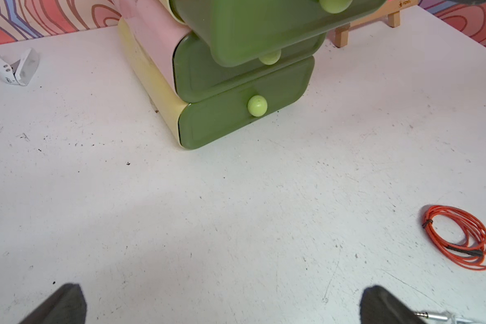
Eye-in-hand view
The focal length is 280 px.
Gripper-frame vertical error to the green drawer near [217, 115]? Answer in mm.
down 25

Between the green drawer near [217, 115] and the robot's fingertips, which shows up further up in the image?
the green drawer near [217, 115]

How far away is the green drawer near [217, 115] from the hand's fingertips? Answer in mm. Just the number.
231

